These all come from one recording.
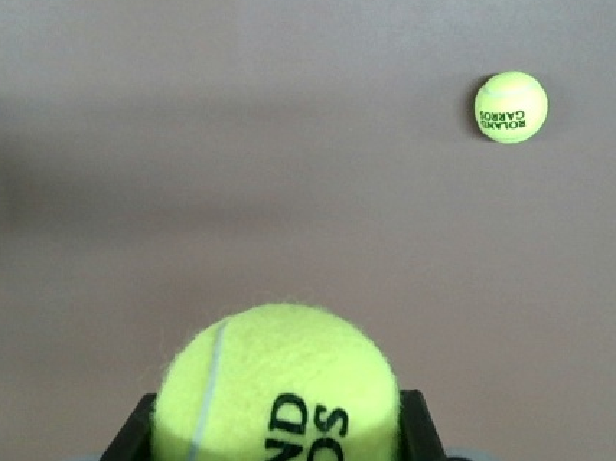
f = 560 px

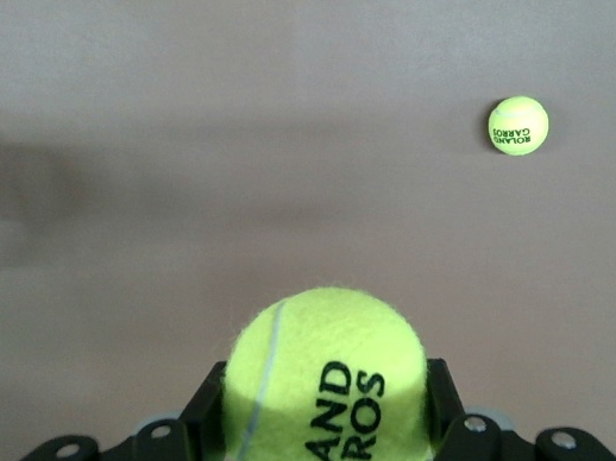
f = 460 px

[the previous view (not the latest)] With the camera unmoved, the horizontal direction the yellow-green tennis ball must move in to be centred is left.
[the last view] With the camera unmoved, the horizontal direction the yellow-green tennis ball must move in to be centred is left.
